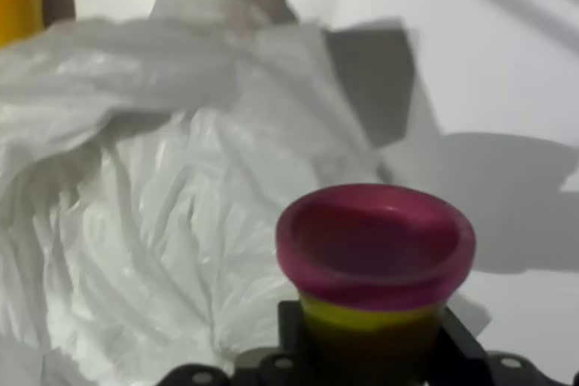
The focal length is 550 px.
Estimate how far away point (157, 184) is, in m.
0.290
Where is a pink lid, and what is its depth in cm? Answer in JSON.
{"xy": [374, 238], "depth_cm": 15.1}
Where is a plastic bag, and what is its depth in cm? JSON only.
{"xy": [96, 180], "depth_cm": 28.9}
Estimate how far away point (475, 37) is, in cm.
22.5
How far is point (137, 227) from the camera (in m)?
0.305
